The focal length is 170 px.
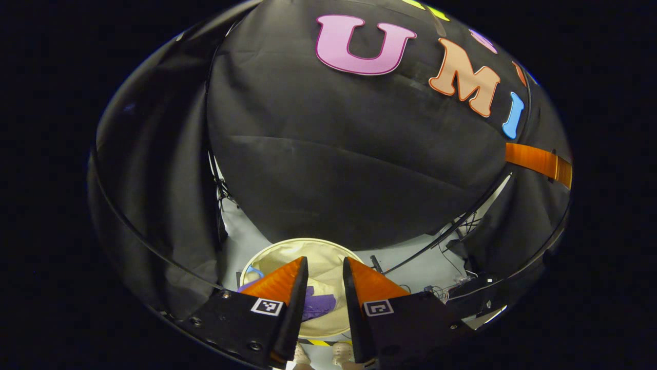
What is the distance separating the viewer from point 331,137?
37.1cm

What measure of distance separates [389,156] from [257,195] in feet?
1.349

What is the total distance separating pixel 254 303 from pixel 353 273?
81 mm

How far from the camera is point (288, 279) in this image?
0.105 m

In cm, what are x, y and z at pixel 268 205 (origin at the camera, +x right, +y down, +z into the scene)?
(-19.9, 6.4, 51.4)

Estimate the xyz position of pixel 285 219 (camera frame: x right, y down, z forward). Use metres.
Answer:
(-0.152, 0.125, 0.560)

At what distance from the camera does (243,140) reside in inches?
14.07

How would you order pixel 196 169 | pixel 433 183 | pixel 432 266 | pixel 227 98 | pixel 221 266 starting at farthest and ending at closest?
pixel 432 266, pixel 221 266, pixel 433 183, pixel 196 169, pixel 227 98

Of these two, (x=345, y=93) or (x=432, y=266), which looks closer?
(x=345, y=93)

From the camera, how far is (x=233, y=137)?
0.349 meters

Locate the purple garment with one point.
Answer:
(318, 306)

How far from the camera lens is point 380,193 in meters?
0.486

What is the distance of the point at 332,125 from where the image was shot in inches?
13.88

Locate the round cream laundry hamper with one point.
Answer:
[287,244]

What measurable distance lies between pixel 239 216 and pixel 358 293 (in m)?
0.802

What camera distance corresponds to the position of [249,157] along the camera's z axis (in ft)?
1.294

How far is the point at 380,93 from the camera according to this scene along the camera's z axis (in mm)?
304

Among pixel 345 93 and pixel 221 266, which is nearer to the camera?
pixel 345 93

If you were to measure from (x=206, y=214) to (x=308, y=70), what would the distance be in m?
0.532
